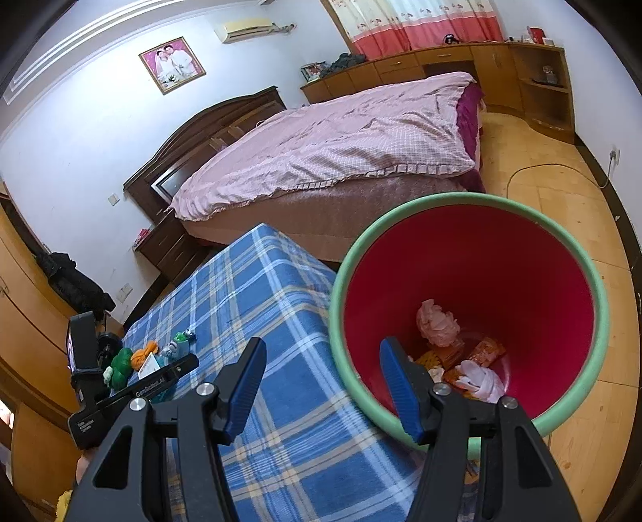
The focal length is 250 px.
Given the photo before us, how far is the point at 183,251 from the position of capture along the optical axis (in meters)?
1.771

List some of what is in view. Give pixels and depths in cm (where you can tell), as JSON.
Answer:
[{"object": "blue plaid table", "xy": [257, 304], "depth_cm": 29.8}, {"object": "cable", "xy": [531, 166]}]

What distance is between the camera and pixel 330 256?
0.910 m

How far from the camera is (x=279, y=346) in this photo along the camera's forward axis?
0.236 metres

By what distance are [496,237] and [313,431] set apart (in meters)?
0.261

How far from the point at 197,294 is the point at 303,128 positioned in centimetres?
137.9

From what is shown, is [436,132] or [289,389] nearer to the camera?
[289,389]

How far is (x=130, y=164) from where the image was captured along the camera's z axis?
1502 millimetres

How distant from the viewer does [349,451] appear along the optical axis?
142 mm

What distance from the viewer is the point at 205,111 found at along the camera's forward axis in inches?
72.43

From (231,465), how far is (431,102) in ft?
3.719

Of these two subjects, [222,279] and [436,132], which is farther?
[436,132]

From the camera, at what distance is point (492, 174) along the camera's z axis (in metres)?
1.074

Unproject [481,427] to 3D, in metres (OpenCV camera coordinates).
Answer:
(0.055, 0.051, 0.060)

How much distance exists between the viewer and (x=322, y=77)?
2409 mm

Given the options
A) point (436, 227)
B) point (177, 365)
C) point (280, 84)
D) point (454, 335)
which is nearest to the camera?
point (177, 365)

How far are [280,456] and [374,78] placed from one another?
3.195 metres

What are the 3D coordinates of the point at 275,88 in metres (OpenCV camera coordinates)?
(-0.578, -2.361, 2.331)
